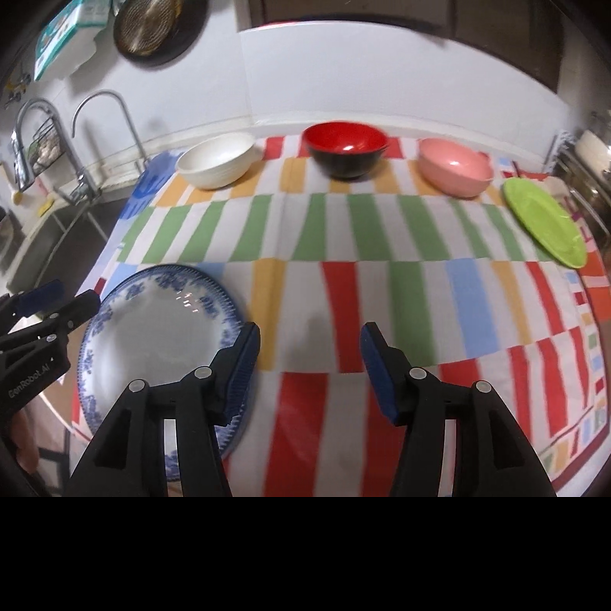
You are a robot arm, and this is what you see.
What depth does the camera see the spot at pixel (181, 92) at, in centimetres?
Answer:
36.3
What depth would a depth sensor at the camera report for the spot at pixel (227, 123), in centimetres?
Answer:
42.3
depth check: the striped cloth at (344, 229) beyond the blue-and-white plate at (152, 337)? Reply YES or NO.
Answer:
YES.
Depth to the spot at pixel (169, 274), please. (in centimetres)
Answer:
22.2
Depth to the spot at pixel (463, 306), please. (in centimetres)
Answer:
18.7
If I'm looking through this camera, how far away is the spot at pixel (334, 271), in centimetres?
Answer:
22.8
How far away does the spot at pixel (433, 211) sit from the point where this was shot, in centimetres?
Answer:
27.7
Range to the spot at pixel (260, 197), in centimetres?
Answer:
31.3
